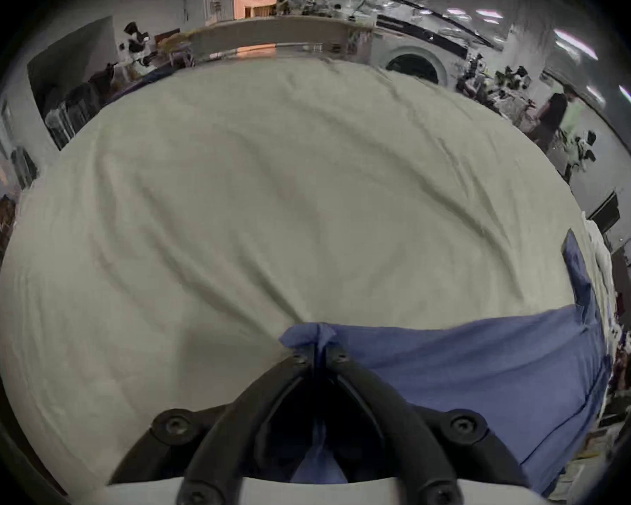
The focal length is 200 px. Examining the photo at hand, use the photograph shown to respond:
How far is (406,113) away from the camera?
9.27 inches

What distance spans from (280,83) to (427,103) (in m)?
0.287

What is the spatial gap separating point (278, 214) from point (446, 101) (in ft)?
1.772

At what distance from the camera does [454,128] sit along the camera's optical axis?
9.62 inches

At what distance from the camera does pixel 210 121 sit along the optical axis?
0.585ft

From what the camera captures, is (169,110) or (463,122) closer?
(169,110)

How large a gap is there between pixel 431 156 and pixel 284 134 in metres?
0.159

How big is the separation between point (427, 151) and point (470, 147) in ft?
0.413

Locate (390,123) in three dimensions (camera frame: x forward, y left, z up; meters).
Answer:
(0.206, -0.093, 0.162)

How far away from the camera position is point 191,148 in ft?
0.503

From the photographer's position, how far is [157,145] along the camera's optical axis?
0.516 feet

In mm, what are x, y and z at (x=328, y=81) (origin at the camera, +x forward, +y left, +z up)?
(273, -22, 306)

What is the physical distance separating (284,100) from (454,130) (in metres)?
0.272

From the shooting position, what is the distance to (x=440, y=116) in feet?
0.851

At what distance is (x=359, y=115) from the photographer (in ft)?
0.679

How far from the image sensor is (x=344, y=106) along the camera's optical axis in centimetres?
21.7

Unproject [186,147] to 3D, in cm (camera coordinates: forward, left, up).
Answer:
(15.4, 12.8, 10.4)

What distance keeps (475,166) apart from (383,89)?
0.765 ft

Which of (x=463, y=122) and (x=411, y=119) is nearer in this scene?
(x=411, y=119)

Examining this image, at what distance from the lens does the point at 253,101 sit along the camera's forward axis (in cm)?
20.8
